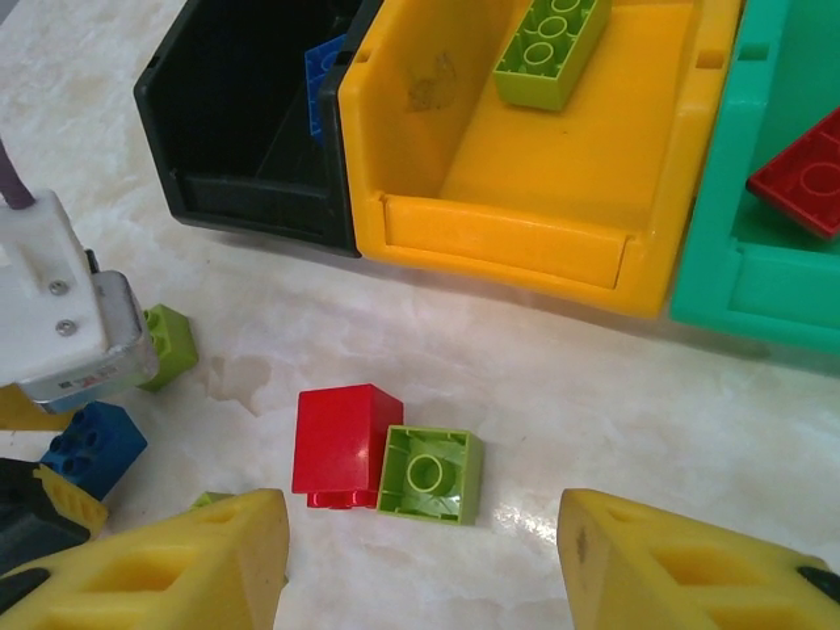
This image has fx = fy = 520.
> which way does the orange-yellow bin at (499, 243) need to move to get to the red brick at (341, 440)? left or right?
left
> Relative position in the image: is the black bin at (248, 198) right or left of the orange-yellow bin at (499, 243)?
left
> Which direction, right or left, would a robot push the lime brick at (431, 474) to get it to the black bin at (248, 198)?
left
